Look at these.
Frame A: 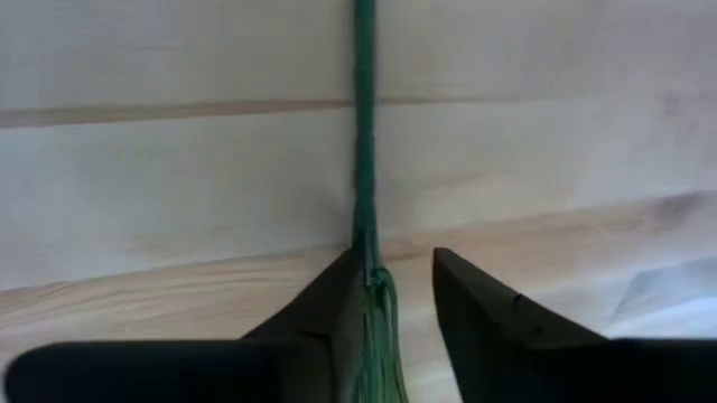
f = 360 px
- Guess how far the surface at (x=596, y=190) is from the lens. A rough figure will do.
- 146 mm
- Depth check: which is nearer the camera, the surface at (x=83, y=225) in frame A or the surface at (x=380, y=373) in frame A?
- the surface at (x=83, y=225) in frame A
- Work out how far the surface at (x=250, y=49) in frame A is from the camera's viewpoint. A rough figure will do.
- 84 mm
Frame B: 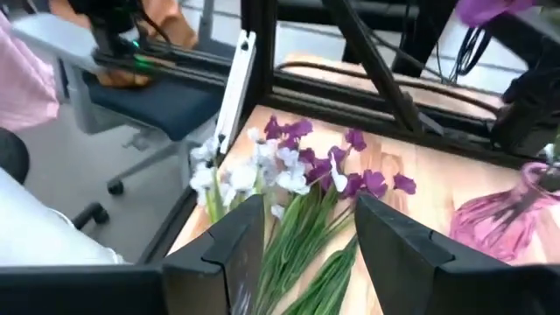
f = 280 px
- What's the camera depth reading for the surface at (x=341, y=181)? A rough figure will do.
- 278 mm
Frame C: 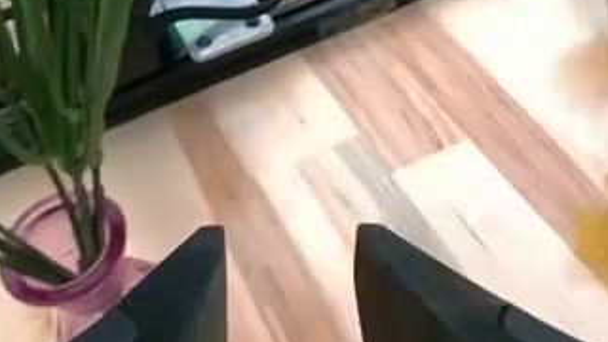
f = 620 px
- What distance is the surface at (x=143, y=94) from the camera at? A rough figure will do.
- 334 mm
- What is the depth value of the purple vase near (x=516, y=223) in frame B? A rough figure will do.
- 250 mm
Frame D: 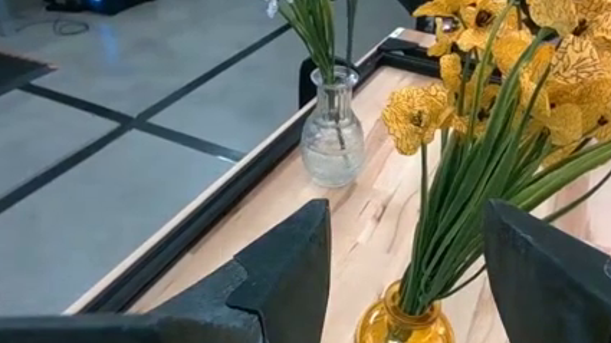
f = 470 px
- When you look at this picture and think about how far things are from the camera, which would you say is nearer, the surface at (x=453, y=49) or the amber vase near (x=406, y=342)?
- the surface at (x=453, y=49)
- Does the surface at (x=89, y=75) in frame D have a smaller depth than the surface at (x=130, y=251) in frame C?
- no
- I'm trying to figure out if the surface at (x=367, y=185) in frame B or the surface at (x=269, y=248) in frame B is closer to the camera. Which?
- the surface at (x=269, y=248) in frame B
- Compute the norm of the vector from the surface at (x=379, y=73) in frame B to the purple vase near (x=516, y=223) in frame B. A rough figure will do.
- 211 mm
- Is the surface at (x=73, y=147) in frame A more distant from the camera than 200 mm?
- no
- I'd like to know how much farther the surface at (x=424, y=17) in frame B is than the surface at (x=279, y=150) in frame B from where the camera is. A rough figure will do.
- 287 mm
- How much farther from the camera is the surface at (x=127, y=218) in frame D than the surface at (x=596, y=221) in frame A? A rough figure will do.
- 1532 mm
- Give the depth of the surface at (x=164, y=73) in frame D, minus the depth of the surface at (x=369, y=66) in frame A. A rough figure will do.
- 2496 mm
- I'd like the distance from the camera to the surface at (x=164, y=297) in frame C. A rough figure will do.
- 75 mm
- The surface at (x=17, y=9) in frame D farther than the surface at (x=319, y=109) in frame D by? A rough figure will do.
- 2798 mm
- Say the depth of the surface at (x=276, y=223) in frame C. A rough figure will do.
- 294 mm
